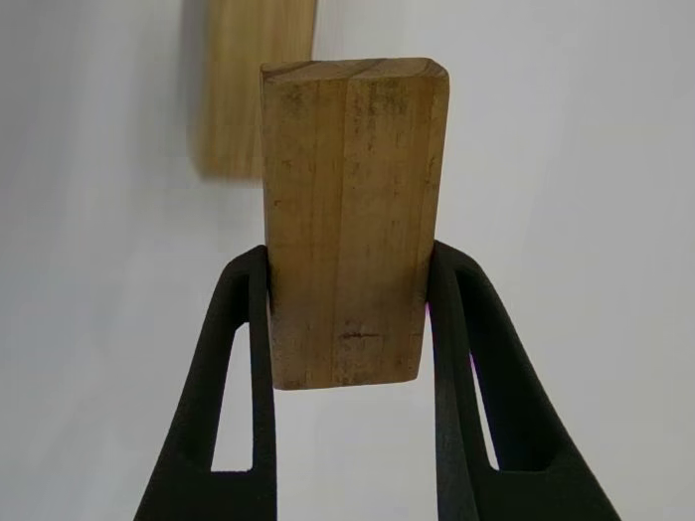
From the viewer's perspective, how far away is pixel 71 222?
0.26 metres

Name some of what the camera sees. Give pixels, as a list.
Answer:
- rectangular building block (349,223)

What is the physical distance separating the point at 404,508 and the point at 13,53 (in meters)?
0.33

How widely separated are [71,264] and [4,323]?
0.04 metres

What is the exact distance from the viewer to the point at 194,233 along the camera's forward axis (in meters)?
0.30

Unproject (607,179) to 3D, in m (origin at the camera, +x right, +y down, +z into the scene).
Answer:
(0.137, -0.043, 0.368)

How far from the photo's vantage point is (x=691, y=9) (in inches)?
14.14

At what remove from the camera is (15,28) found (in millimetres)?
218

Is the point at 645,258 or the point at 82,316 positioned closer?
the point at 82,316

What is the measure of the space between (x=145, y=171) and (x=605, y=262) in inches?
10.18

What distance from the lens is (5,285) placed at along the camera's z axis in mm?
257

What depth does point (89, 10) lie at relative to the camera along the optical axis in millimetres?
228

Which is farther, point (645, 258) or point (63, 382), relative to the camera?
point (645, 258)

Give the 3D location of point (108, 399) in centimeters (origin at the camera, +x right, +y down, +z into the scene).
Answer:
(-11.8, 6.8, 30.0)

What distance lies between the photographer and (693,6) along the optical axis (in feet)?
1.18

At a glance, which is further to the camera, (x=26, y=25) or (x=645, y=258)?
(x=645, y=258)

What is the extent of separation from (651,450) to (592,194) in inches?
7.34

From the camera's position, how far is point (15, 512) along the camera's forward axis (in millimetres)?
282
